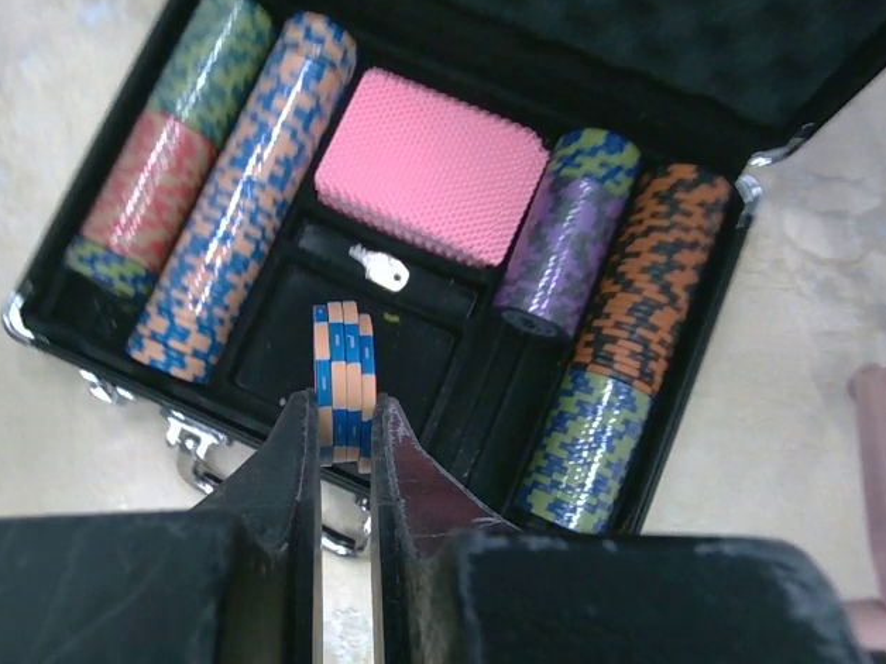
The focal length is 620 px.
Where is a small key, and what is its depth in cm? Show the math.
Pixel: (385, 269)
Edges: (349, 253), (407, 282)
Span in the image = √((407 - 349)² + (282 - 253)²) = 65 px
Physical span ≈ 3.2 cm
Distance from the camera = focal length · physical span / span in the image = 620 · 3.2 / 65 = 30.5 cm
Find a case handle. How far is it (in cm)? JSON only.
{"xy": [191, 437], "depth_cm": 27.2}
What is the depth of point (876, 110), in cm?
32.5
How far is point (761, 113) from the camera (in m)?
0.274
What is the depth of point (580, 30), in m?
0.277
